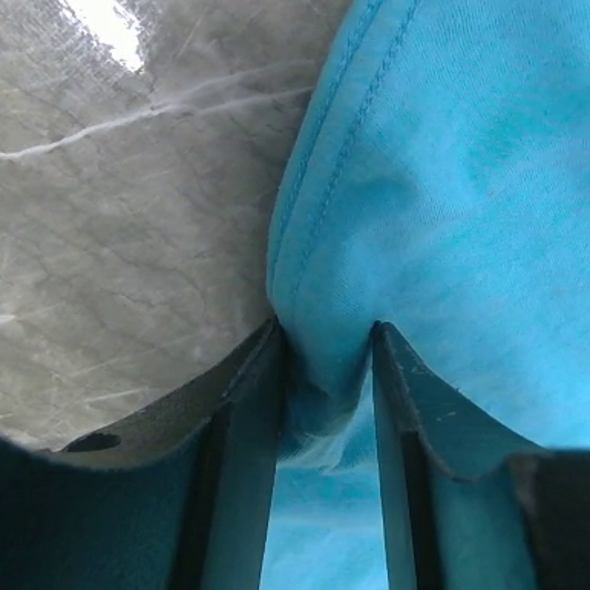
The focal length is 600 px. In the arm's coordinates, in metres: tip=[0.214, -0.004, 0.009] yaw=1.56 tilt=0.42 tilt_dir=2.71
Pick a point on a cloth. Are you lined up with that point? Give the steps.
Cloth: at (566, 169)
Where the gripper would land: (328, 332)
Gap right in the image ≈ 0.056 m
Gap up in the image ≈ 0.041 m
Image right, in the arm's axes = (cos(yaw), sin(yaw)) = (cos(1.56), sin(1.56)) = (0.011, 1.000)
Image up, in the arm's axes = (-sin(yaw), cos(yaw)) = (-1.000, 0.011)
Move = gap right × image right + gap up × image up = 0.056 × (0.011, 1.000) + 0.041 × (-1.000, 0.011) = (-0.040, 0.056) m
Goal = tip + move = (0.214, -0.004) + (-0.040, 0.056) = (0.174, 0.052) m
Length of the move = √((-0.040)² + 0.056²) = 0.069 m
Lined up (within 0.02 m)? 0.069 ≥ 0.02, so no
